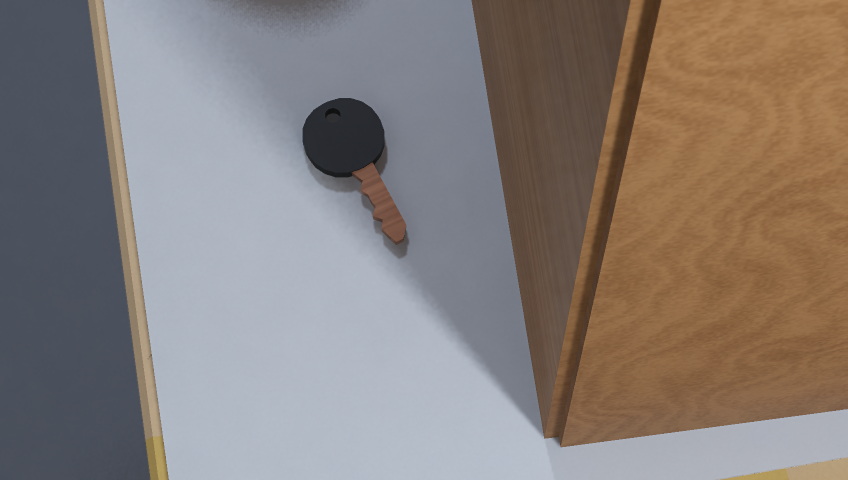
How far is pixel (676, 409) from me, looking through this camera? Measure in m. Pixel (676, 409) sits about 0.481 metres away.
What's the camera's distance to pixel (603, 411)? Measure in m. Around 0.475 metres.
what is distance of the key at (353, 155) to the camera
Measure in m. The camera is 0.522 metres from the key at (353, 155).
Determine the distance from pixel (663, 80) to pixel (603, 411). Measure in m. They're about 0.171 metres apart.
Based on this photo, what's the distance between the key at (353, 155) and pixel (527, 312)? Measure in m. Somewhere around 0.061 metres.
